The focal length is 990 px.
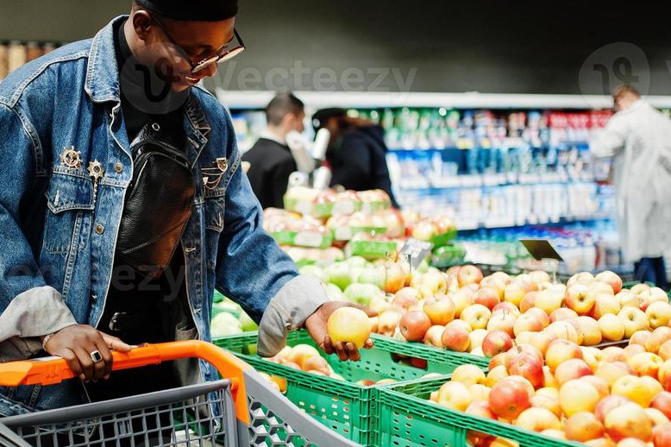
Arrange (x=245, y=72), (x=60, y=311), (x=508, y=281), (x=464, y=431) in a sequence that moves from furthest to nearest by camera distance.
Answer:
(x=245, y=72) > (x=508, y=281) > (x=464, y=431) > (x=60, y=311)

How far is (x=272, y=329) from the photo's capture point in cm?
201

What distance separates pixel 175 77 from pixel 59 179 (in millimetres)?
288

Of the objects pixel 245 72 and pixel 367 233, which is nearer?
pixel 367 233

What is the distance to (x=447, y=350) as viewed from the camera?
2778mm

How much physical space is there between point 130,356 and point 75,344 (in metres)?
0.15

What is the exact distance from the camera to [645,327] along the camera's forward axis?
294 cm

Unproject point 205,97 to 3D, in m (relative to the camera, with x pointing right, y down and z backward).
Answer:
(-0.27, -0.26, -2.02)

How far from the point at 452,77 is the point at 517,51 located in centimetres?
96

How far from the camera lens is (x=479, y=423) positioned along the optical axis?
1.96 metres

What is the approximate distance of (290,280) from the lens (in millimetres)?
2063

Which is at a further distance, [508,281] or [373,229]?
[373,229]

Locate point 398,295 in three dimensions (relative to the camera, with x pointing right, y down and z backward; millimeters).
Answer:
(205, 237, -3268)

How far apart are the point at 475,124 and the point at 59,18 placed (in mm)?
3815

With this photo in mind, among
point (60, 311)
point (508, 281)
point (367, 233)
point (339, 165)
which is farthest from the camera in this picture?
point (339, 165)

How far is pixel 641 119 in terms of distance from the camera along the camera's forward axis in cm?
784

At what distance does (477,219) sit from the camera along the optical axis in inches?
350

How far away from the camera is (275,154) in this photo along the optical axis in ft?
19.4

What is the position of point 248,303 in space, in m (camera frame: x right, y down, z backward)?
(-0.18, 0.17, -2.07)

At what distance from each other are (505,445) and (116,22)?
1148 mm

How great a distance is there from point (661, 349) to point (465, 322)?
575 millimetres

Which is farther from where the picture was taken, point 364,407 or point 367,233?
point 367,233

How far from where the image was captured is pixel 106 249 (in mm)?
1813
